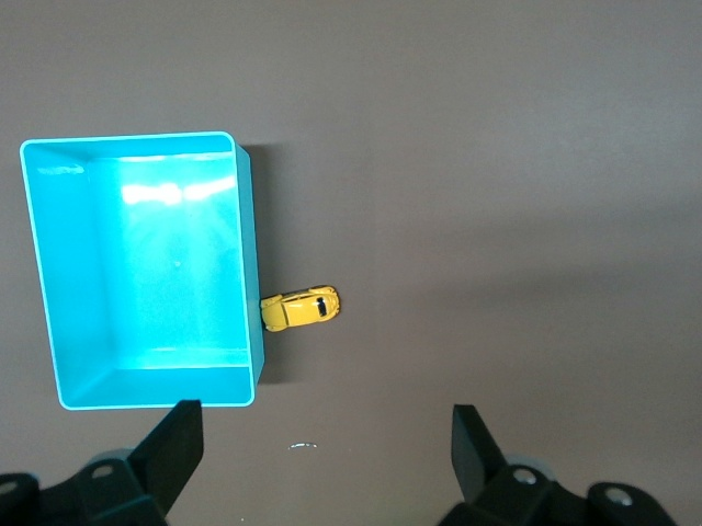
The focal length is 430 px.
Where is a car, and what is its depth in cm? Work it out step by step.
Pixel: (299, 310)
Edges: (262, 317), (339, 300)
Size in pixels = sqrt((339 - 262)**2 + (317 - 300)**2) = 79 px
Physical size ~ 10.7 cm
Distance from the camera = focal length * physical size / size in pixels = 430 * 10.7 / 79 = 58.2 cm
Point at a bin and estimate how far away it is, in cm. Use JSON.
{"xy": [142, 267], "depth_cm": 58.7}
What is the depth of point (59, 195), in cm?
51.9
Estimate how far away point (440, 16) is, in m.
0.531
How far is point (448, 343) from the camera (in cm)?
60.0
